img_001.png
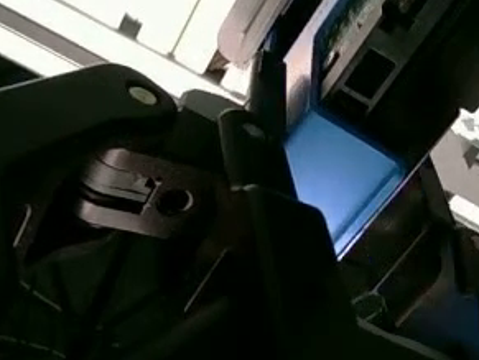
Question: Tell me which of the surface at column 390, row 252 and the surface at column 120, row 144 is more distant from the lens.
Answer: I'd go with the surface at column 390, row 252.

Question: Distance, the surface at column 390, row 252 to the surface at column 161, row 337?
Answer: 6.8 cm

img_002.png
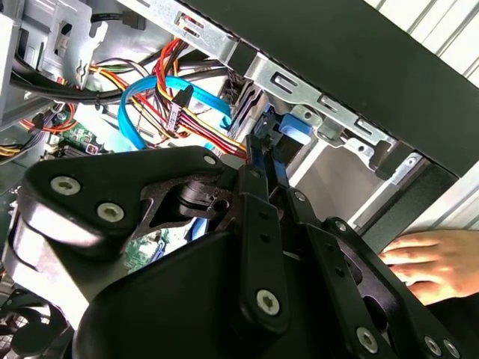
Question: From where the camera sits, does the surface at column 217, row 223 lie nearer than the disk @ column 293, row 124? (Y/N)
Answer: Y

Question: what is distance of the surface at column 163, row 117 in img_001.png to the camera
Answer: That's 10.9 cm.

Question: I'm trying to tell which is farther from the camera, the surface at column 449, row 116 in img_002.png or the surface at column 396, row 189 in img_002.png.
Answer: Looks like the surface at column 396, row 189 in img_002.png.

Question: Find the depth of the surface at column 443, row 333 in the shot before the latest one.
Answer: The depth is 10.4 cm.

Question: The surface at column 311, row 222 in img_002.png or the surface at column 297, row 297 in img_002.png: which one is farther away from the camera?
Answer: I'd go with the surface at column 311, row 222 in img_002.png.

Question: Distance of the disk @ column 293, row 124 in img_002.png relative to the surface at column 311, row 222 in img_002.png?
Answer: approx 5.7 cm

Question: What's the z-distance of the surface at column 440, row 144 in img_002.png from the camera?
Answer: Depth: 14.2 cm.

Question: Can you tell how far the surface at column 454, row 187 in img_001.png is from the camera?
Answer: It's roughly 28.7 cm from the lens.

